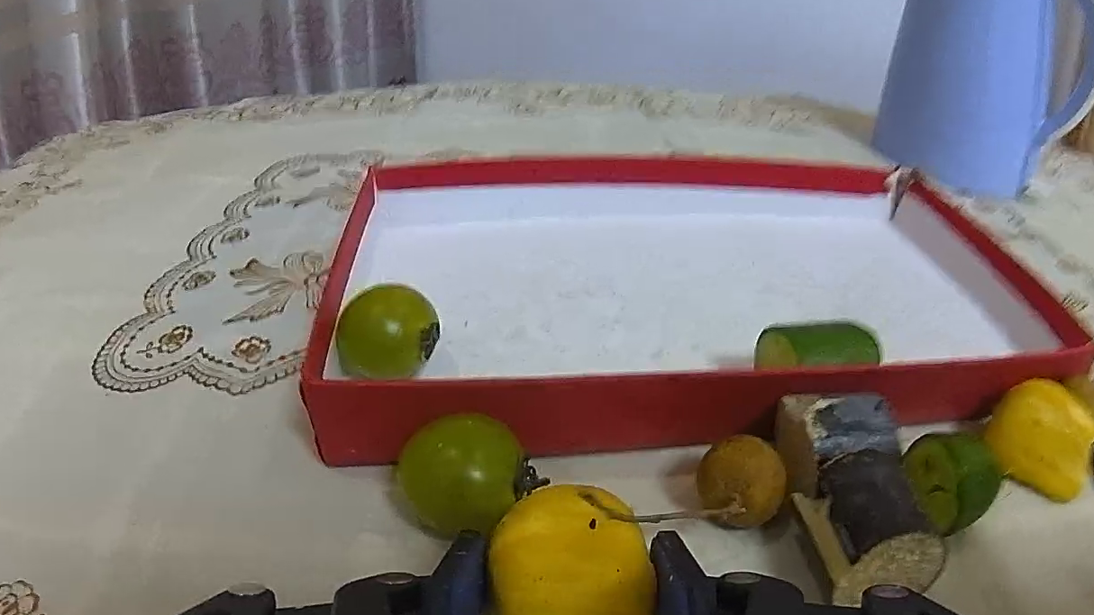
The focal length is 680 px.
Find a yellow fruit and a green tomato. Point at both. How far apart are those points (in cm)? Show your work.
Yellow fruit: pixel (571, 575), depth ≈ 13.2 cm
Green tomato: pixel (386, 332), depth ≈ 22.2 cm
Offset across the image ≈ 8.4 cm
Depth offset = 22.2 − 13.2 = 9.0 cm
Distance = √(offset across the image² + depth offset²) = √(8.4² + 9.0²) = 12.3 cm
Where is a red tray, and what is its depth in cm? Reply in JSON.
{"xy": [746, 210], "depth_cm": 36.9}
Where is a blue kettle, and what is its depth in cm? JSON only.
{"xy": [967, 100], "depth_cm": 44.8}
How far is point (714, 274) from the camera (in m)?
0.315
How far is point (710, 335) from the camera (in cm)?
27.3
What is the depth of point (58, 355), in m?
0.248
